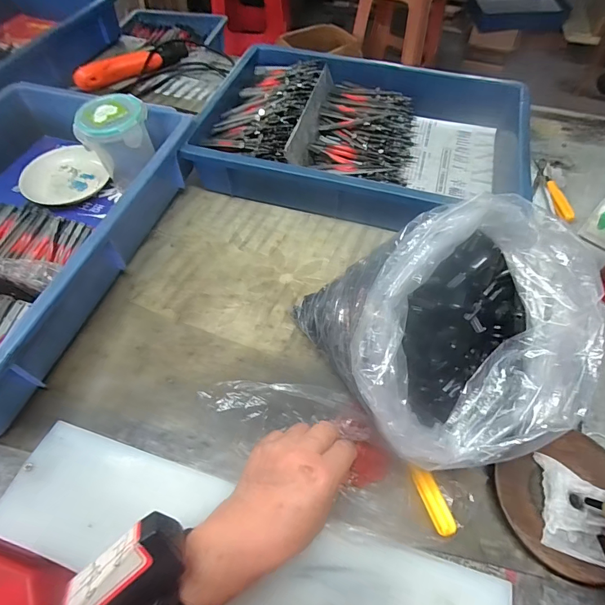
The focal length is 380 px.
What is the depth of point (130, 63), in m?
0.67
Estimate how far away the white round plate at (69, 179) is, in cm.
52.8
